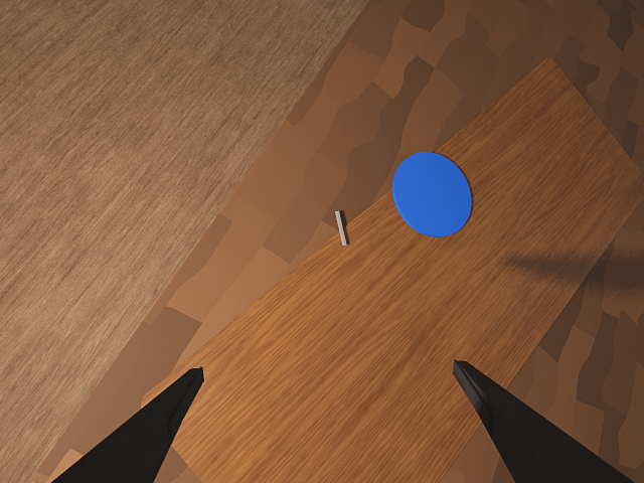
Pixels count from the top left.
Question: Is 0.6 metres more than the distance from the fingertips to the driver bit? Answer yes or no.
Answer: yes

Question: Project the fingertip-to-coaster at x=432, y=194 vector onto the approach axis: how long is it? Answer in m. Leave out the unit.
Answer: 0.28

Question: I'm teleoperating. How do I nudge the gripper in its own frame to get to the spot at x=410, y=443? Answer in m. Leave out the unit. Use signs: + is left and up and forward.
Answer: -0.08, -0.18, +0.17

